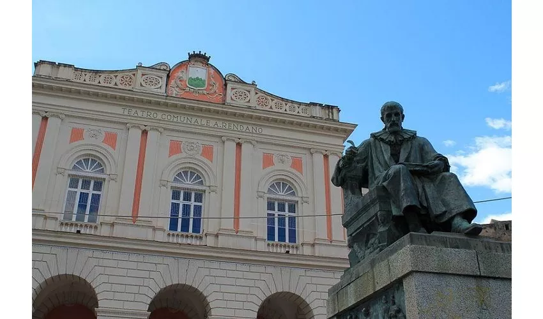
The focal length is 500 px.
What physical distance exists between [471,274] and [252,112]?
642 inches

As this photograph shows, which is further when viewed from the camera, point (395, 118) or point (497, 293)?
point (395, 118)

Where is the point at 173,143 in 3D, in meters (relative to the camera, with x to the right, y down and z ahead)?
(-3.64, -0.58, 18.53)

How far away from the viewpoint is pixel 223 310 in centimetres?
1574

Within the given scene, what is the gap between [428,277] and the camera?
3408 millimetres

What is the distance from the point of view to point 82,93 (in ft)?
60.3

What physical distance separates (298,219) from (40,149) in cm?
933

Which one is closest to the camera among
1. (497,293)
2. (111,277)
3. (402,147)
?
(497,293)

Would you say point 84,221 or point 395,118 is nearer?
point 395,118

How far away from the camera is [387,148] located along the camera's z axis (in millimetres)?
4766

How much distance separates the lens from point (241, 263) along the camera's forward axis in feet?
54.2

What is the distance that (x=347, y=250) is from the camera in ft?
57.9

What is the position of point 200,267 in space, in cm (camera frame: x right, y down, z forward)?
(-230, 348, 1614)

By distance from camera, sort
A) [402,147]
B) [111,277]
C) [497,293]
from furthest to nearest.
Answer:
[111,277], [402,147], [497,293]

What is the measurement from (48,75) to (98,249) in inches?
279

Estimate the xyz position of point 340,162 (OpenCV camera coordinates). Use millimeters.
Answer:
(702, 29, 5098)

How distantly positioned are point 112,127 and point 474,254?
54.3 ft

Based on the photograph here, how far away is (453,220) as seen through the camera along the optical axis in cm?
393

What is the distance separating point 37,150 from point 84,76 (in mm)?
3497

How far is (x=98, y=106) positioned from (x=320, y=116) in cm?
860

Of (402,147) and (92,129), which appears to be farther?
(92,129)

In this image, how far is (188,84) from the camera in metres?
19.9

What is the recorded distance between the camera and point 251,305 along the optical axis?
16047 mm
